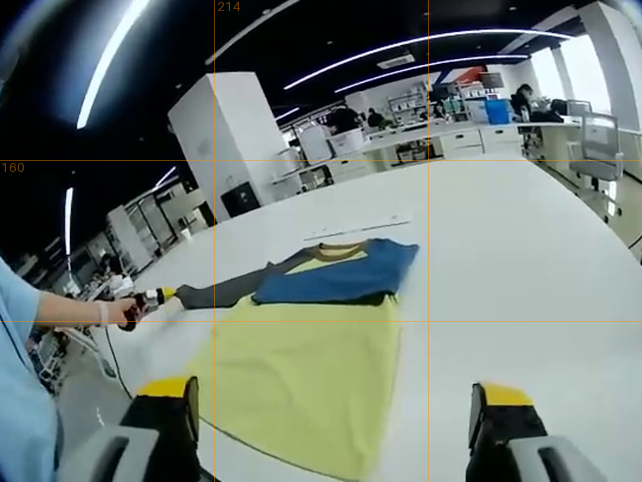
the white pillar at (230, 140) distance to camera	264.6cm
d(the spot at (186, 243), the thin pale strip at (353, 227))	143.0cm
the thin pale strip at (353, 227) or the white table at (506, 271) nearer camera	the white table
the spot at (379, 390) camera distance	21.5cm
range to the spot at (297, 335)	34.2cm
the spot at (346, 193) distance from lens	97.6cm
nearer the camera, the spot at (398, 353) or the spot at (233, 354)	the spot at (398, 353)
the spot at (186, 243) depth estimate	160.2cm
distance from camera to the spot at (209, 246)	113.9cm
